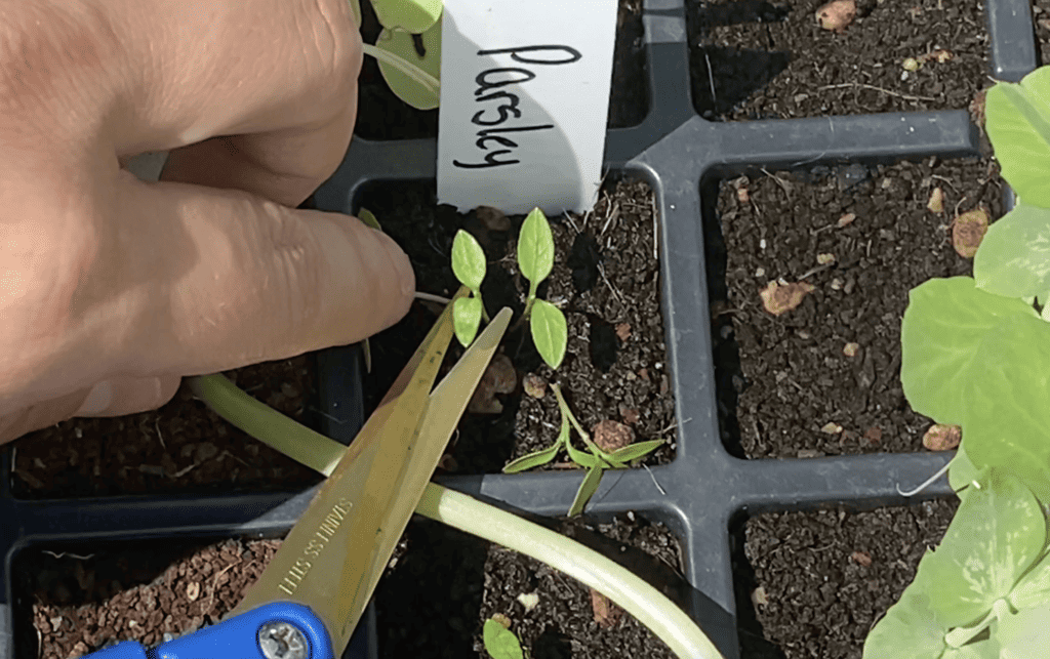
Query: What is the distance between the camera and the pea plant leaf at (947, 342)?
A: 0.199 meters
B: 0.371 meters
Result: A: 0.199 meters
